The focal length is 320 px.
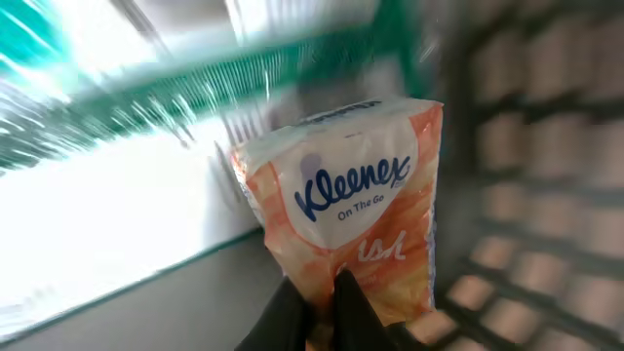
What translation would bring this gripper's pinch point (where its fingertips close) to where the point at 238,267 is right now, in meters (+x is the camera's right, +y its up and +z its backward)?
(-0.032, -0.006, -0.042)

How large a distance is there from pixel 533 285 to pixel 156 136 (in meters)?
0.179

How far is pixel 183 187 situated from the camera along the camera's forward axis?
0.118 metres

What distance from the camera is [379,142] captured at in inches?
3.24

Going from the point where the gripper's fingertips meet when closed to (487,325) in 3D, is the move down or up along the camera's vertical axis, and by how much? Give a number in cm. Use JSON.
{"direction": "down", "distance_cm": 3.8}

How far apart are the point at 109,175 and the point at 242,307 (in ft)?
0.257

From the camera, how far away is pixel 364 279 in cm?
9.3

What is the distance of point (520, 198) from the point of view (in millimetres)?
156

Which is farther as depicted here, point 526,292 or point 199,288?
point 526,292

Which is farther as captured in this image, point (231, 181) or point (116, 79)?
point (231, 181)

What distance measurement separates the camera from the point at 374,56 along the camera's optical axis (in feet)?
0.450

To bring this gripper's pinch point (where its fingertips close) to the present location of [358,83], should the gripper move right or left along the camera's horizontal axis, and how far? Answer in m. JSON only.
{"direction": "right", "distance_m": 0.020}

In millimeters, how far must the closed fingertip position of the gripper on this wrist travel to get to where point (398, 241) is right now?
30

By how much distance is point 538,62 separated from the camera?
5.16 inches

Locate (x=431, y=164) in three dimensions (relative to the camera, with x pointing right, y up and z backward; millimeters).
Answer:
(34, 3, -92)

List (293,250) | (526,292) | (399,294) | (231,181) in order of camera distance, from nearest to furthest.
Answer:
(293,250) → (399,294) → (231,181) → (526,292)

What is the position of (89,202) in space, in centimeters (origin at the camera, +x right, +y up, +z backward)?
(-7.6, -0.9, -10.6)

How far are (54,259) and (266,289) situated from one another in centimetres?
8.0

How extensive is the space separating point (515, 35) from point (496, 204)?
0.269 feet

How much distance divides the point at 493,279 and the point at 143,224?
0.167m

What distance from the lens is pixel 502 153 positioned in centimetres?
15.7

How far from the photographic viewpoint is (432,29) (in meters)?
0.145

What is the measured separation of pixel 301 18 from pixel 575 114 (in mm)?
117

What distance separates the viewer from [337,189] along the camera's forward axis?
80 mm

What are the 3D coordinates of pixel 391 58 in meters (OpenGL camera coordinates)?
(0.034, 0.052, -0.140)

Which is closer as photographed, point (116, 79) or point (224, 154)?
point (116, 79)

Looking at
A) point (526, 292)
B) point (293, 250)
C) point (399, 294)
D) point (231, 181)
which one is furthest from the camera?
point (526, 292)
